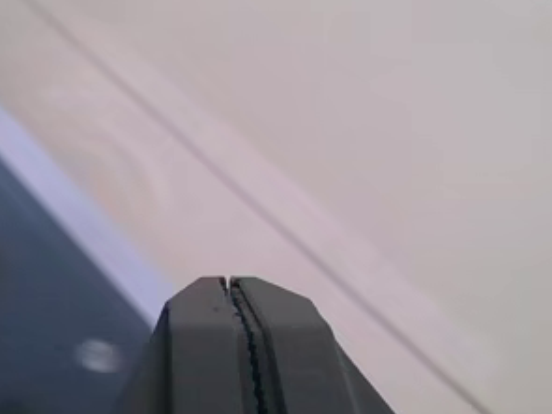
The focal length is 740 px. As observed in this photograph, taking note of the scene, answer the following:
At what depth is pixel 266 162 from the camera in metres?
0.276

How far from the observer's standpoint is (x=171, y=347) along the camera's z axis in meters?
0.072

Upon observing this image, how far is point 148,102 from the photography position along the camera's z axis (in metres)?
0.269

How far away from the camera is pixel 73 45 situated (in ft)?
0.892

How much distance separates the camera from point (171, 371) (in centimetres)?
6.9

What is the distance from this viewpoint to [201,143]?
26.7 centimetres

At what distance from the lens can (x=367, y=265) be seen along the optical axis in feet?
0.861

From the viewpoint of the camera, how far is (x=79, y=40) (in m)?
0.275

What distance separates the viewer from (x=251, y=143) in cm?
27.9
